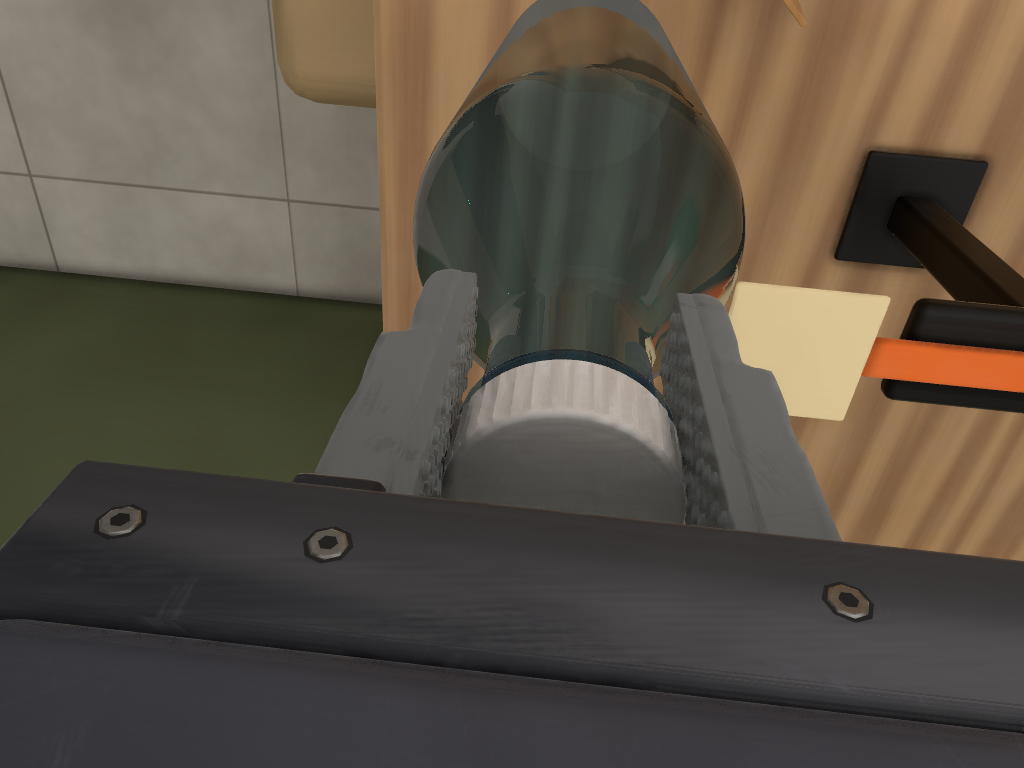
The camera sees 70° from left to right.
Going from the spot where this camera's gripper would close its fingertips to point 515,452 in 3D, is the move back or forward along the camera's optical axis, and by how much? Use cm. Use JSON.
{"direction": "back", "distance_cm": 4.5}

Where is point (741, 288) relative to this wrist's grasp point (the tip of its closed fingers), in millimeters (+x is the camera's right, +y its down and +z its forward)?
(99, -33, 197)

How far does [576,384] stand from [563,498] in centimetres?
1.9

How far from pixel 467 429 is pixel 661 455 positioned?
1.24 inches

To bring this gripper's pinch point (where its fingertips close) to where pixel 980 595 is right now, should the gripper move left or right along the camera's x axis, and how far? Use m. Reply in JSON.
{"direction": "right", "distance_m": 0.033}

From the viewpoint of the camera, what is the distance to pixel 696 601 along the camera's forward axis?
6.9 cm

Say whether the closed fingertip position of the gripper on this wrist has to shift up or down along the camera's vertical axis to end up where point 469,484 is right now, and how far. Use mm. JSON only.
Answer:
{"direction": "down", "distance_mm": 31}

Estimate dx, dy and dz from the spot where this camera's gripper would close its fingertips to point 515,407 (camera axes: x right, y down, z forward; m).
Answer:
(-0.013, 0.017, -0.046)

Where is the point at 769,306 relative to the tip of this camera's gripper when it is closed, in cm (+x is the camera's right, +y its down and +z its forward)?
(11.5, -2.5, 20.1)

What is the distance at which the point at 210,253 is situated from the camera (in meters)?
1.463

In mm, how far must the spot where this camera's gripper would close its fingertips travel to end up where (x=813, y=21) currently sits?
477

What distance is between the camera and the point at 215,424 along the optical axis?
1131mm

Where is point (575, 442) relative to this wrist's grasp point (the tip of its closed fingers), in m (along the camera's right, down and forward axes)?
(-0.003, 0.023, -0.047)

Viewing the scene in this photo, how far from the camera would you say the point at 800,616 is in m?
0.068

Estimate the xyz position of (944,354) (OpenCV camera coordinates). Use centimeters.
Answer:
(22.1, -1.5, 37.5)

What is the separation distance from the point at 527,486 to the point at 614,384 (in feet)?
0.073

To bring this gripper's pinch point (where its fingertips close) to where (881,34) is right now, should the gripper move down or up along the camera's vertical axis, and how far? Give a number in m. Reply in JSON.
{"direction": "up", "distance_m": 0.234}

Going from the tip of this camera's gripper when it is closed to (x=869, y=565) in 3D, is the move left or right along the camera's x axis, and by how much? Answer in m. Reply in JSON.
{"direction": "right", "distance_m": 0.023}

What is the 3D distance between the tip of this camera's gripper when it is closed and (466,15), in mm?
456

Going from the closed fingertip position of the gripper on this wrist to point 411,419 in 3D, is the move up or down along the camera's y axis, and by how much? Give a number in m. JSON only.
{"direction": "down", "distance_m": 0.019}
